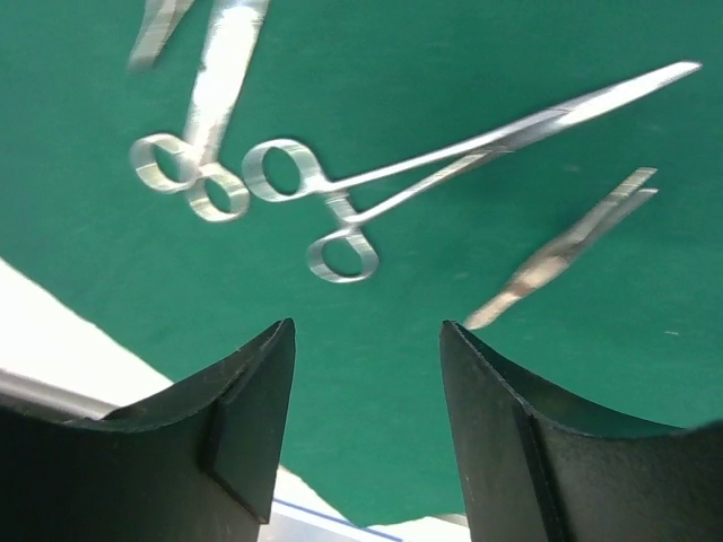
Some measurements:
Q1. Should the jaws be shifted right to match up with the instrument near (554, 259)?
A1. Yes.

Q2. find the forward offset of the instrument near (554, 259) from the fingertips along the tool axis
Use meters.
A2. Roughly 0.038 meters ahead of the tips.

